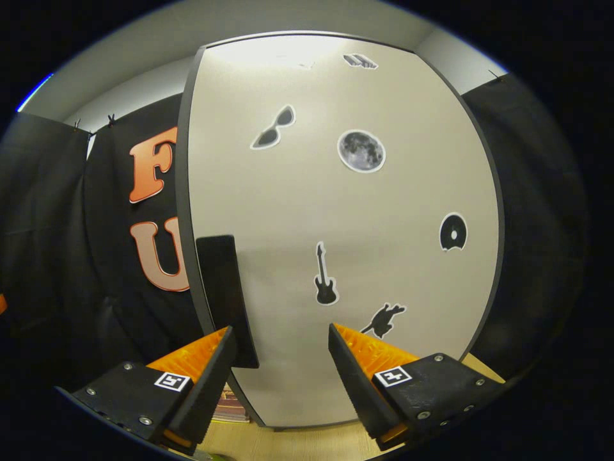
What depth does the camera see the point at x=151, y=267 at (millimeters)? It's 766 mm away.
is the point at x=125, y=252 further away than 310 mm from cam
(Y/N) Y
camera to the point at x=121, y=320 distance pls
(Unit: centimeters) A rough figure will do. About 63 cm from the camera.
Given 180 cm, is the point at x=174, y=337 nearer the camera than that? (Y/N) Y
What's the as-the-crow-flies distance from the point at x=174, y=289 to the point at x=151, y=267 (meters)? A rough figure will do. Somewhere around 0.17 m.
